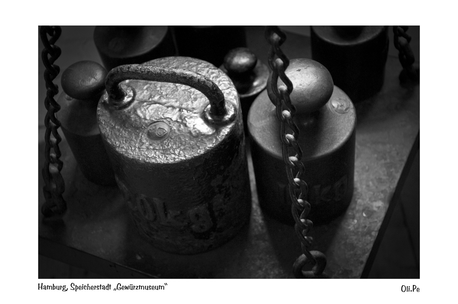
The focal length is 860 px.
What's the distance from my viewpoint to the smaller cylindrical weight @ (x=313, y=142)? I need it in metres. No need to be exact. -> 0.88
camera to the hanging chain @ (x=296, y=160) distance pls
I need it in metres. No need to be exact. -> 0.80
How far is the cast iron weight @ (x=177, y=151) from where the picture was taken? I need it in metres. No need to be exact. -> 0.83
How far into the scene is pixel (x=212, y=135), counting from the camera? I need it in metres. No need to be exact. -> 0.84
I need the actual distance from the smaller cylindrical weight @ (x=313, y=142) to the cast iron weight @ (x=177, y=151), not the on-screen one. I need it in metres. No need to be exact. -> 0.15
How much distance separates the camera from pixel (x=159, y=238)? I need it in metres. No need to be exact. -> 0.95
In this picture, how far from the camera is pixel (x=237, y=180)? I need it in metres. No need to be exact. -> 0.90
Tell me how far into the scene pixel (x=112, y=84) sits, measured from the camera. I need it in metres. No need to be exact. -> 0.86
